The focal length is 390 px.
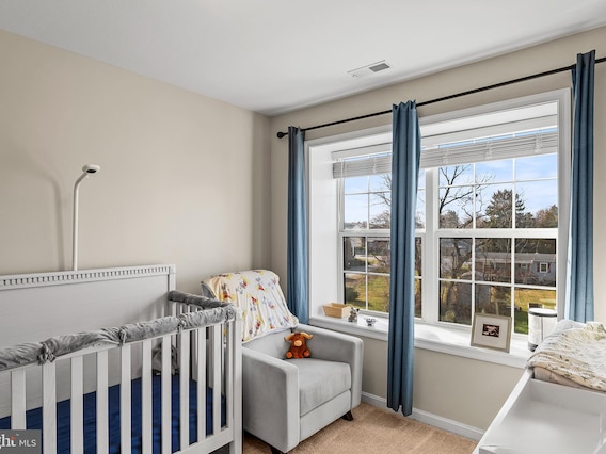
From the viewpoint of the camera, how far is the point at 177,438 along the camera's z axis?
77.2 inches

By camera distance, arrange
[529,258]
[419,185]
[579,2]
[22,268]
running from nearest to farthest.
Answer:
[579,2]
[22,268]
[529,258]
[419,185]

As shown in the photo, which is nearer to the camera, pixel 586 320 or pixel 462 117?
pixel 586 320

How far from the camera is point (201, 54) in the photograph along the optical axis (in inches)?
95.5

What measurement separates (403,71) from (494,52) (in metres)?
0.56

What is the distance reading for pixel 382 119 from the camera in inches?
115

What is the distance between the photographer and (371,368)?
297 centimetres

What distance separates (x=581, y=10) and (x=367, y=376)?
2.61 meters

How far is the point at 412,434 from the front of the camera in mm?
2516

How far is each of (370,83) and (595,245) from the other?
1754 millimetres

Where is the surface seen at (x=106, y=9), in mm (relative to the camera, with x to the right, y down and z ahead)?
(-958, -1062, 1929)

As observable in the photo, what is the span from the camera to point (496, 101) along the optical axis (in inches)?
94.4

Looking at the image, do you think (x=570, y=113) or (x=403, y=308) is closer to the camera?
(x=570, y=113)

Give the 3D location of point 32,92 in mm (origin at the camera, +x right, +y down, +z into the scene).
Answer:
(-1539, -768, 2262)

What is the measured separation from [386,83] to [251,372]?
218 centimetres

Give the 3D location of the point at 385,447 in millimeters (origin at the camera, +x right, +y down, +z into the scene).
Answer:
(499, 1328, 2367)

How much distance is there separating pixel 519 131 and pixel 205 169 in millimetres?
2272

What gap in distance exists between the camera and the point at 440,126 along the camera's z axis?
8.89 feet

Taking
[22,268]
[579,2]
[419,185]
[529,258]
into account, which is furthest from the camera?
[419,185]

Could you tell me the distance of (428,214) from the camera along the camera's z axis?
120 inches

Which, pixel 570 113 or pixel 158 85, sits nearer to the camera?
pixel 570 113

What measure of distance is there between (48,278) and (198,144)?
142 centimetres

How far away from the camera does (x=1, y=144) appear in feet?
7.08
